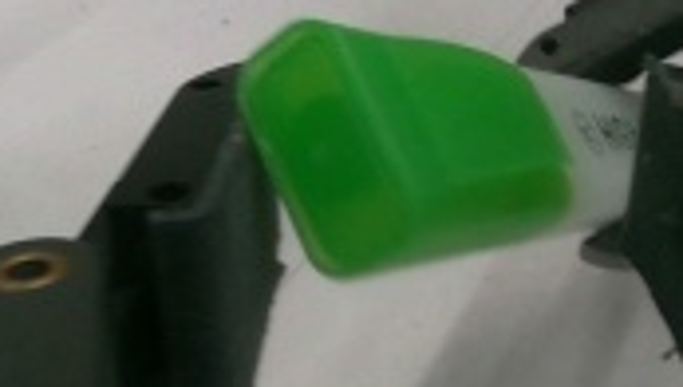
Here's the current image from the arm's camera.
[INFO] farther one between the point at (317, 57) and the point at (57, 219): The point at (57, 219).
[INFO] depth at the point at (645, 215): 0.109 m.
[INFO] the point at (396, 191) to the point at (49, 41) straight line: 0.152 m.
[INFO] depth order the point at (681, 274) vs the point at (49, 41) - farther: The point at (49, 41).
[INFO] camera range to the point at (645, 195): 0.109 m.
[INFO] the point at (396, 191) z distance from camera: 0.091 m.
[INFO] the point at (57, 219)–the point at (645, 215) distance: 0.126 m.
